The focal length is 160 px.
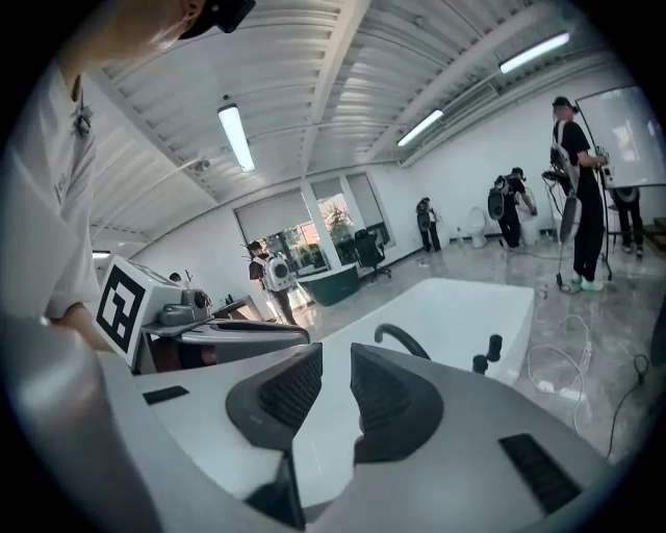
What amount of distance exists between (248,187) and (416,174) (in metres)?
4.43

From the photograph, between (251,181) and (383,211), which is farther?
(383,211)

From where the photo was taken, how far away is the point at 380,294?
104.23 inches

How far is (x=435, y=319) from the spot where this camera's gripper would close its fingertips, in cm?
116.2

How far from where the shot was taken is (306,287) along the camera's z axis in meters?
2.99

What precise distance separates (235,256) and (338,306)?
7.553ft

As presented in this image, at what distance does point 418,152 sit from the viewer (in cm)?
320.8

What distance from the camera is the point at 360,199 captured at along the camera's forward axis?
388.2cm

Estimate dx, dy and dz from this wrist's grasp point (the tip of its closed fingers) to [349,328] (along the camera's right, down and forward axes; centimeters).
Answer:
(8.4, 31.1, 80.3)

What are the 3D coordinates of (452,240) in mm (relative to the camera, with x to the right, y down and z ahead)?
(3229, -758, 3771)

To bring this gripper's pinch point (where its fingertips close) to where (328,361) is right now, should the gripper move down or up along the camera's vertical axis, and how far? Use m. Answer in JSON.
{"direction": "down", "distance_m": 0.493}

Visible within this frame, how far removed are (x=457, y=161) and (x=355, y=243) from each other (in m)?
3.19

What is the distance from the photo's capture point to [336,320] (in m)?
2.38

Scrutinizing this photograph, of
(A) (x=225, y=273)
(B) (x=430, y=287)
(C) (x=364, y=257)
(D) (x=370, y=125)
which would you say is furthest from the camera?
(C) (x=364, y=257)

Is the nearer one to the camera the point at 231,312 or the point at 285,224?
the point at 231,312

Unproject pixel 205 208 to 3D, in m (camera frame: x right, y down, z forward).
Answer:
(-2.636, -1.199, 2.514)

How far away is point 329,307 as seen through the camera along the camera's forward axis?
9.663 ft

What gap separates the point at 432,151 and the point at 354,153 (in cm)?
206.5

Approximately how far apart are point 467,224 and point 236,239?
17.634 feet

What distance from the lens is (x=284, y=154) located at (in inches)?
94.14

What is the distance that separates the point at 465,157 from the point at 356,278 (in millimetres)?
3732

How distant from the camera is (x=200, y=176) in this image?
5.988 feet

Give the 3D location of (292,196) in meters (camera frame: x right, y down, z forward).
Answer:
(-0.995, -1.650, 3.344)

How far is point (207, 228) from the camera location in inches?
104.98

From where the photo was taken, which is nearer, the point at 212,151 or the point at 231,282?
the point at 212,151

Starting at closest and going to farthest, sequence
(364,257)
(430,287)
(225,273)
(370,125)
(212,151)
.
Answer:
1. (430,287)
2. (212,151)
3. (370,125)
4. (225,273)
5. (364,257)

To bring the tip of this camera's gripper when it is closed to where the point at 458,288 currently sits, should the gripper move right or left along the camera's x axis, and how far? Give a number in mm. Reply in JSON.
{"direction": "right", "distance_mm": 795}
